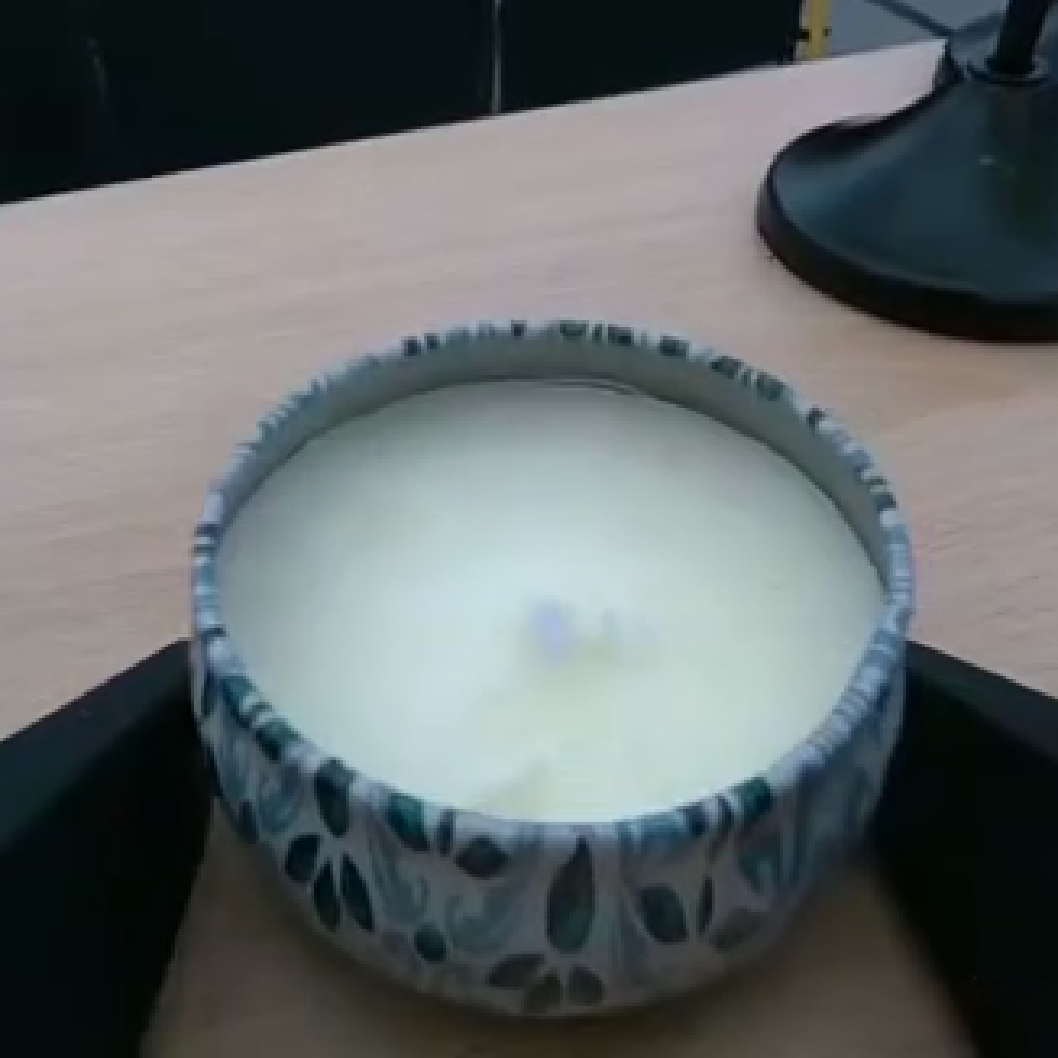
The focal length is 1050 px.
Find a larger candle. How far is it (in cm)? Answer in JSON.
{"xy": [551, 587], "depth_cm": 9.4}
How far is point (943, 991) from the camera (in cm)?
9.3
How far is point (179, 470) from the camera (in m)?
0.147
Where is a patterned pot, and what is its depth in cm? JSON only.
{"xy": [529, 917], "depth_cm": 7.3}
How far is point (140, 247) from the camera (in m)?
0.193
